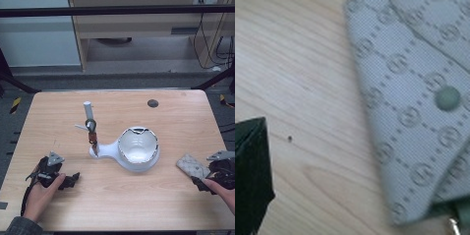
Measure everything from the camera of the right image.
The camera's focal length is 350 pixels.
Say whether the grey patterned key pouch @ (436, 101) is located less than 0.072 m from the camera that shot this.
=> no
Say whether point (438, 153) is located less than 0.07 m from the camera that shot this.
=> no
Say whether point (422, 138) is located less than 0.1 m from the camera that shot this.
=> no
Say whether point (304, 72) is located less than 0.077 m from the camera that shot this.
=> no
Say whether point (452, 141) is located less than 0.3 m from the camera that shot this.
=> yes
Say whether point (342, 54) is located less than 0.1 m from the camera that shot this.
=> no
